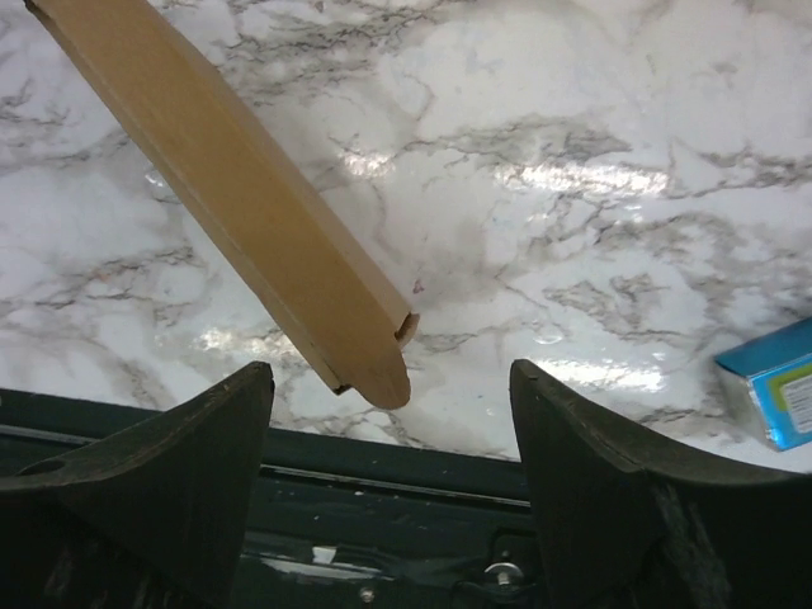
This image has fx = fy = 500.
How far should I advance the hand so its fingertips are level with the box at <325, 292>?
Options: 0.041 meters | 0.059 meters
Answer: 0.041 meters
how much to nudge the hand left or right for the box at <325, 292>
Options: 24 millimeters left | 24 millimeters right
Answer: 24 millimeters left
